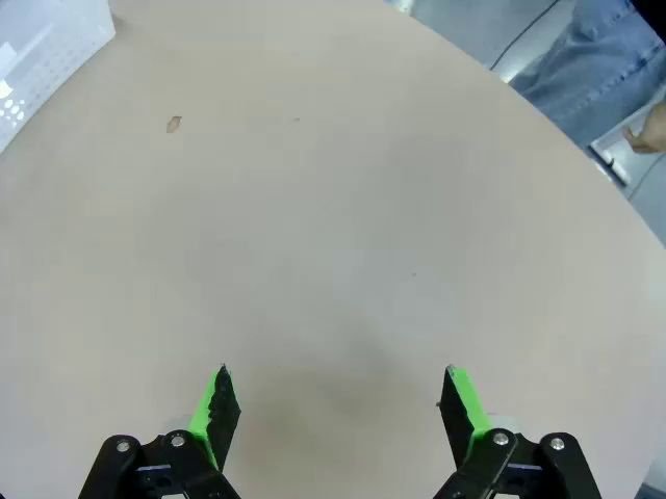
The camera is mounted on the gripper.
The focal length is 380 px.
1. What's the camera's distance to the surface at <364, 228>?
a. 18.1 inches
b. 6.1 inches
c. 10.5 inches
c
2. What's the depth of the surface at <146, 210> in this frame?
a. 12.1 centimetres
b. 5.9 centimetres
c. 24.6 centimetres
c
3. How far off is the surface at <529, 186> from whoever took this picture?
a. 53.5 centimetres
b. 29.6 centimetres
b
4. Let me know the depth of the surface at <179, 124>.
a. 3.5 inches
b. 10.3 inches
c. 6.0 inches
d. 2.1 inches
b
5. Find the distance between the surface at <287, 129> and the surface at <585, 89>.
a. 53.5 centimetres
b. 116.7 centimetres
a
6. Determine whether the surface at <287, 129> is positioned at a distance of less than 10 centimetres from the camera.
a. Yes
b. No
b
